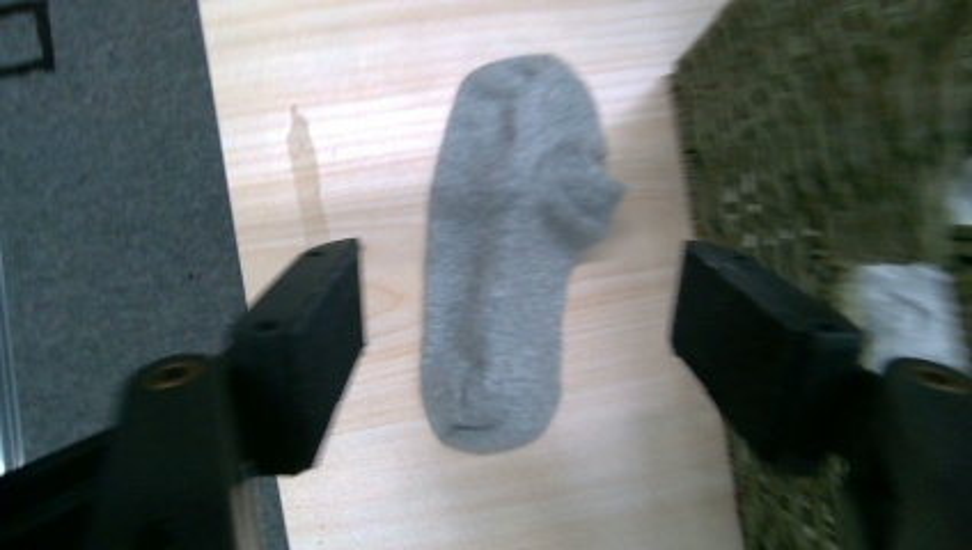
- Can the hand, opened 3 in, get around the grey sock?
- Yes
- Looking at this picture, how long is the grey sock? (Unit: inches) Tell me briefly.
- Around 6.2 in long.
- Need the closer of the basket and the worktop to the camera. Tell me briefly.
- The basket is in front.
